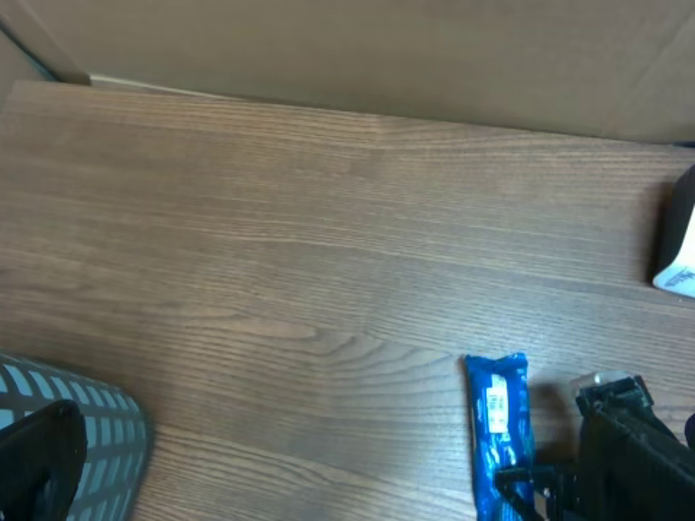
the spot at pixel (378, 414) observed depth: 17.6 inches
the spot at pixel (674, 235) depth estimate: 17.2 inches
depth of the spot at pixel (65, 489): 3.3 inches
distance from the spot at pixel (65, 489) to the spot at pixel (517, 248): 18.3 inches
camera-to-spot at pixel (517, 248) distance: 19.2 inches
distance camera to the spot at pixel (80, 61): 24.3 inches
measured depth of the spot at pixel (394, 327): 18.6 inches
